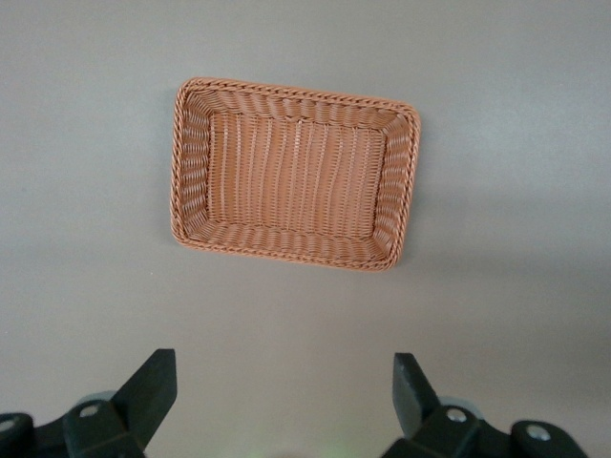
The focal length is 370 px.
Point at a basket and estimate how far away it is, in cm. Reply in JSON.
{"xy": [294, 172], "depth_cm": 58.7}
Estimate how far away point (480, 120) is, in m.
0.566
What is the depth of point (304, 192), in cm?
59.3
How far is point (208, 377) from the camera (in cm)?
66.1
